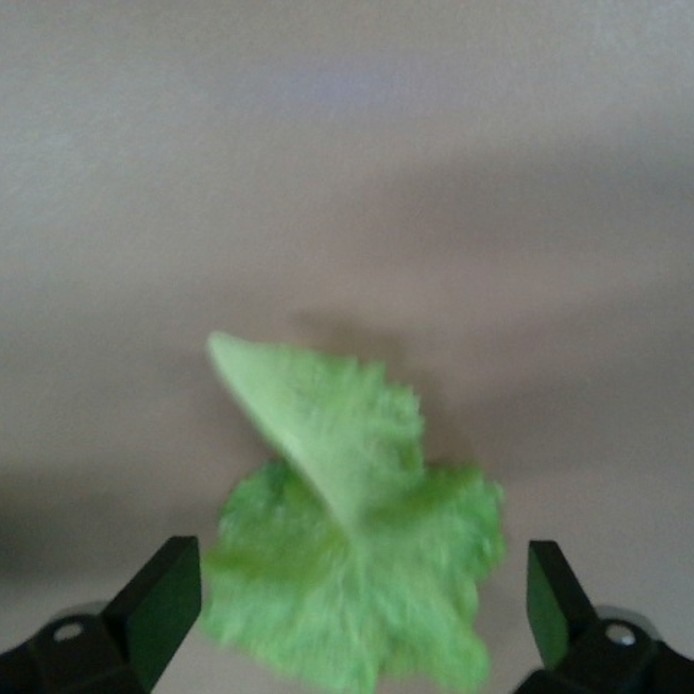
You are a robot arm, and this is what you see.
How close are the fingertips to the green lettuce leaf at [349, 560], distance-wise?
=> roughly 0.035 metres
